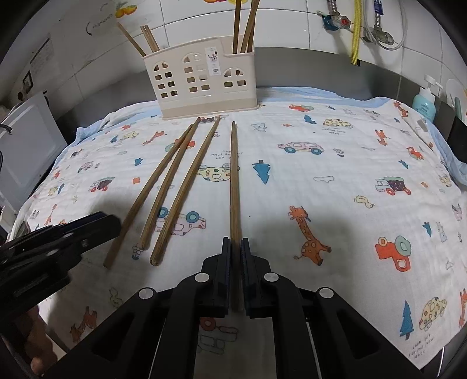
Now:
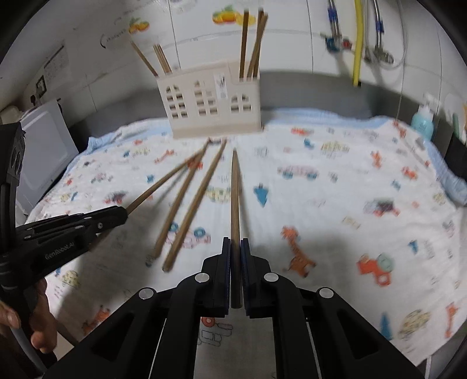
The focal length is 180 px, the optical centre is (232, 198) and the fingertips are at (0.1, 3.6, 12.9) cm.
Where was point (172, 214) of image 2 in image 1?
[161, 198]
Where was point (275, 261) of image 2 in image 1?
[284, 248]
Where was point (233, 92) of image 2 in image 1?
[226, 67]
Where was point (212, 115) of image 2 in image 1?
[203, 92]
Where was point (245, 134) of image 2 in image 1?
[240, 111]
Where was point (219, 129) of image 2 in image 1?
[211, 107]
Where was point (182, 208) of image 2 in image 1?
[172, 191]
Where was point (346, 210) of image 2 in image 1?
[356, 188]
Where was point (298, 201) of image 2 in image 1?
[303, 178]
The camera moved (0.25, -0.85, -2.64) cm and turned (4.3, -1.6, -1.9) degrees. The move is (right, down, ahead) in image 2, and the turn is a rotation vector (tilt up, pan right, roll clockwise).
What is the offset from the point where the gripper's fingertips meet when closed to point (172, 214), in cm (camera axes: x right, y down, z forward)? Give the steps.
Same point in image 1: (161, 198)
Lens distortion: small
Without the rotation = (161, 198) rotated by (-4.3, 1.6, 1.9) degrees = (166, 209)
Disparity in x = 166 - 172 = -6 px, too small to triangulate
Depth ≈ 20.0 cm
Right of the camera ≈ -7.0 cm
Down from the camera ≈ 1.9 cm
From the fingertips = (right, down, depth) - fingertips = (-7.0, 1.9, 20.0) - (0.1, 3.6, 12.9) = (-7.1, -1.7, 7.1) cm
Is that point where the fingertips would close? no
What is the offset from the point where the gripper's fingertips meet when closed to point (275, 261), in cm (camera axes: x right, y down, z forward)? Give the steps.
Same point in image 1: (284, 248)
Lens distortion: small
Without the rotation = (284, 248) rotated by (-4.3, 1.6, 1.9) degrees = (289, 265)
Disparity in x = 289 - 275 = 14 px
Pixels from centre = 289 - 232 = 57 px
Depth = (focal length * move right - pixels from centre * move ahead) / disparity = (180 * 0.25 - 57 * (-2.64)) / 14 = (45 - (-150.48)) / 14 = 195.48 / 14 = 14.0 cm
Right of the camera ≈ 3.5 cm
Down from the camera ≈ 5.2 cm
From the fingertips = (right, down, depth) - fingertips = (3.5, 5.2, 14.0) - (0.1, 3.6, 12.9) = (3.4, 1.6, 1.1) cm
Is that point where the fingertips would close? maybe
